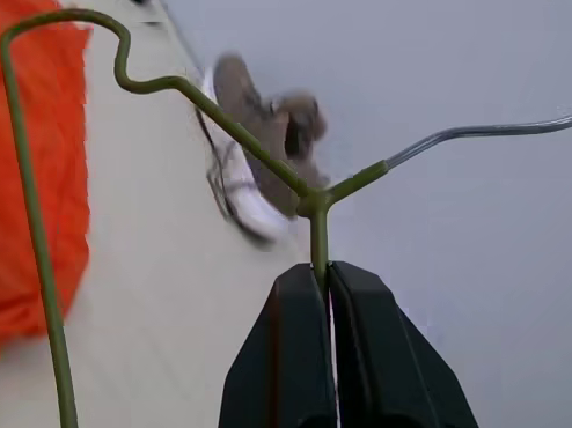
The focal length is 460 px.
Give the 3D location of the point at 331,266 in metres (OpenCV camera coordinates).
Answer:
(0.009, 0.011, 0.094)

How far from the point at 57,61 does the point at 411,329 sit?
1.221ft

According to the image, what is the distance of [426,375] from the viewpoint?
0.067 m

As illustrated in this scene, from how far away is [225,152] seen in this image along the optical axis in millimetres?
528

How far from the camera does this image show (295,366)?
0.065 metres

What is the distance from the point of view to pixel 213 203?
1.690 feet

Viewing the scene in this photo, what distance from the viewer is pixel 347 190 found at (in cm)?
11.8

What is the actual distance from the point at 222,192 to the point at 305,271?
1.405ft

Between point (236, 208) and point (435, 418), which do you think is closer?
point (435, 418)

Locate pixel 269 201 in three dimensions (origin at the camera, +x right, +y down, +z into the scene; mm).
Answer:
(-19, -14, 527)

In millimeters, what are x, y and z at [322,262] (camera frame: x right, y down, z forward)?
(8, 10, 100)

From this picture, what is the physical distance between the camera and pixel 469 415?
63 millimetres

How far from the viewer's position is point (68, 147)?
0.321 m

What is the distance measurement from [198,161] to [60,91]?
20.6 cm

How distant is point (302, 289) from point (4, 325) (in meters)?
0.179

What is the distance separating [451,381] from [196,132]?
52.2 cm

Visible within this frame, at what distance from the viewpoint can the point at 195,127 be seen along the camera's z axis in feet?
1.834

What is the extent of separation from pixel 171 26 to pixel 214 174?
283mm

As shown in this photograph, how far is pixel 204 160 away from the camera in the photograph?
1.752ft

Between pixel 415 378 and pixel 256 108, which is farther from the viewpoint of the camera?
pixel 256 108

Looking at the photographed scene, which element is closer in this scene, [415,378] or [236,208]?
[415,378]
